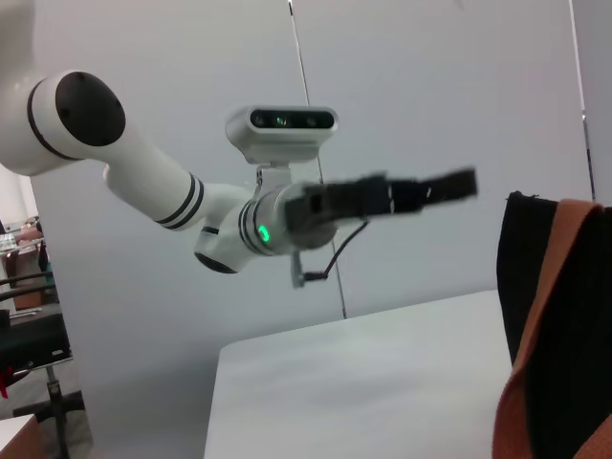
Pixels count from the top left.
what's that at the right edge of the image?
It's a piece of black and rust-brown fabric.
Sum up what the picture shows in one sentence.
A white robot arm with a black gripper extends over a white table in front of plain grey panels, with dark and brown cloth off to the side.
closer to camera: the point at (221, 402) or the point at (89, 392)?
The point at (221, 402).
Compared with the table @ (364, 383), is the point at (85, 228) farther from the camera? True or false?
True.
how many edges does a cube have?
12 edges
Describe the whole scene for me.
A white robot arm with black joint details reaches in from the left over a white tabletop, with a camera and a black gripper at its end. Pale grey panels stand behind it, and black and rust-brown fabric is on the right. Past the panels on the far left there's a black office chair and some other furniture.
